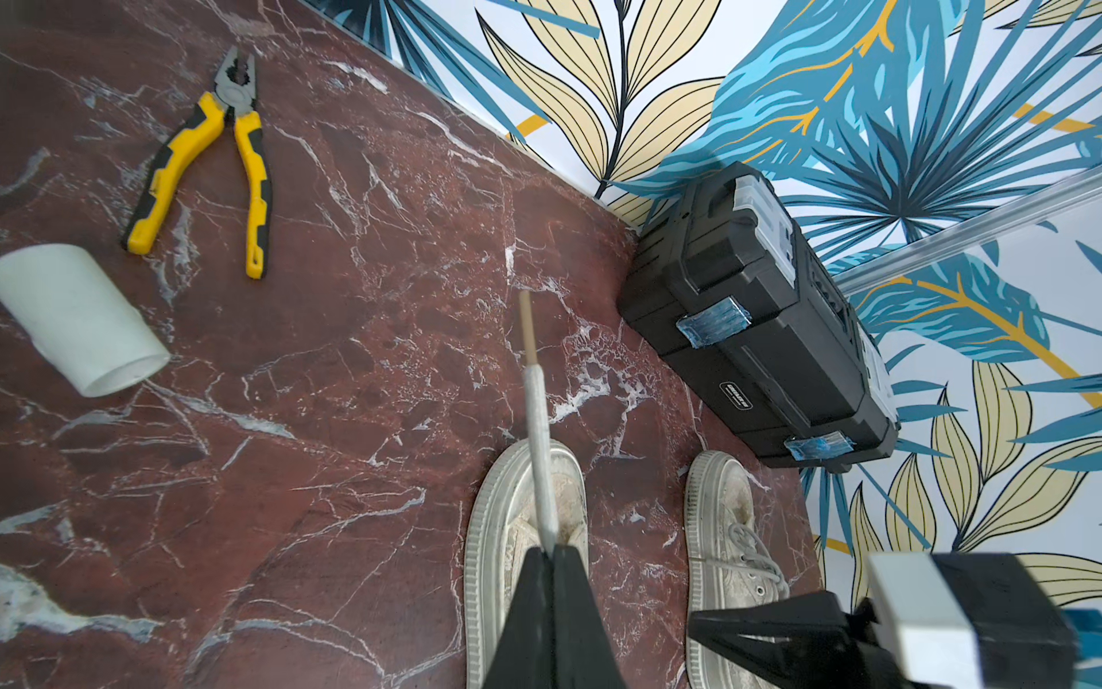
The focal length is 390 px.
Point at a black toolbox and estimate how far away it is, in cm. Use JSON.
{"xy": [786, 371], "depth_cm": 47.8}
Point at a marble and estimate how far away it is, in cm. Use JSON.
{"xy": [235, 510], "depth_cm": 22.9}
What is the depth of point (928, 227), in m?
0.671
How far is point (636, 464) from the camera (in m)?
0.454
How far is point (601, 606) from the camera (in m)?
0.366
